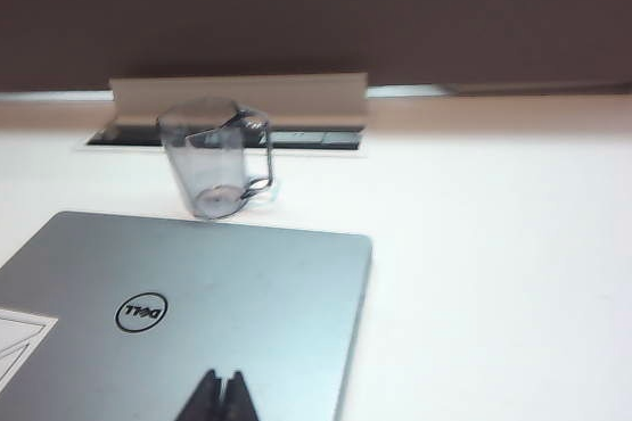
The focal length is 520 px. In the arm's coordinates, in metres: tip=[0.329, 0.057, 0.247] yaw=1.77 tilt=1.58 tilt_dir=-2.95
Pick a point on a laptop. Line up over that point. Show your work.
Laptop: pixel (189, 318)
Spot straight below the gripper: below the image
Error right in the image ≈ -0.081 m
Error up in the image ≈ 0.219 m
Image right, in the arm's axes = (cos(yaw), sin(yaw)) = (cos(1.77), sin(1.77)) = (-0.198, 0.980)
Image up, in the arm's axes = (-sin(yaw), cos(yaw)) = (-0.980, -0.198)
Move = error right · image right + error up · image up = -0.081 · (-0.198, 0.980) + 0.219 · (-0.980, -0.198) = (-0.199, -0.123) m
New position = tip + move = (0.329, 0.057) + (-0.199, -0.123) = (0.130, -0.066) m
Length of the move = √((-0.199)² + (-0.123)²) = 0.234 m
Already lined up (within 0.02 m)? 0.234 ≥ 0.02, so no
